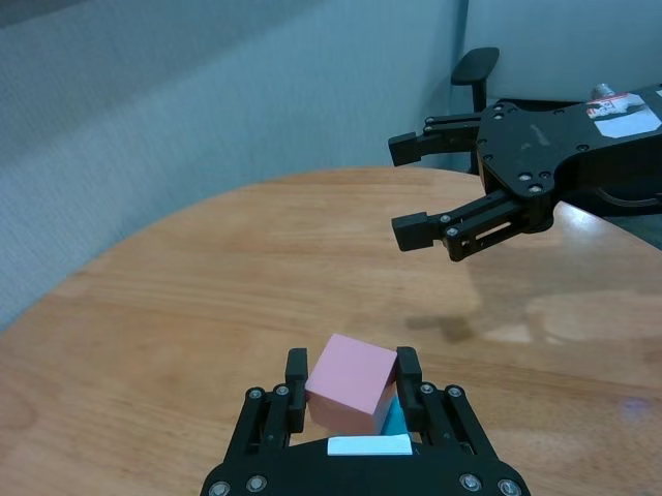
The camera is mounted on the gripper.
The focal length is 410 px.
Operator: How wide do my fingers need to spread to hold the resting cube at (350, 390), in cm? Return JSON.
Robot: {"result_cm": 3.5}
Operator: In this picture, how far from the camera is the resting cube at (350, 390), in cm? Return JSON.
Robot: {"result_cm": 16.0}
